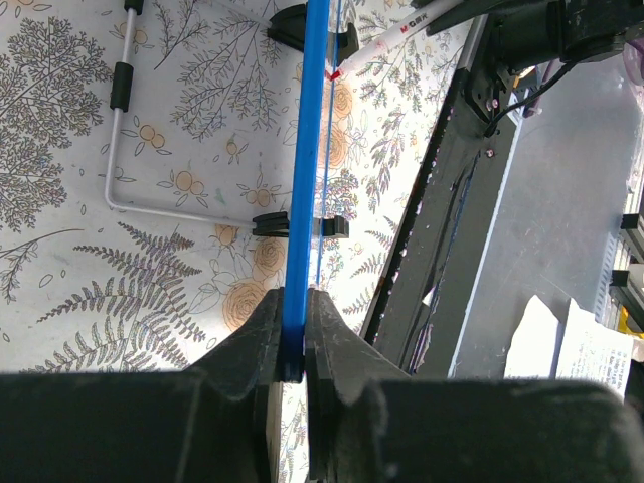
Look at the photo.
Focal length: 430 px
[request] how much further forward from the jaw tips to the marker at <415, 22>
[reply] 15.5 cm
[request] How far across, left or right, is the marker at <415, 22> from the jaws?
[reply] Right 6.0 cm
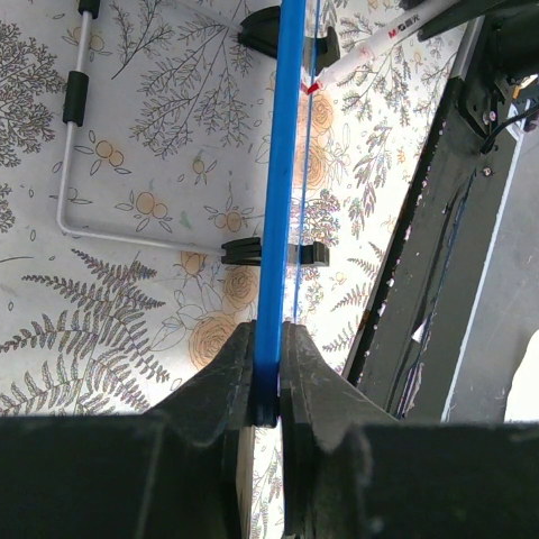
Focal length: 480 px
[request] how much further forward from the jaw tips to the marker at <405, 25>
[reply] 14.6 cm
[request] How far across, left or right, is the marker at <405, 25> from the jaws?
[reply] Right 5.9 cm
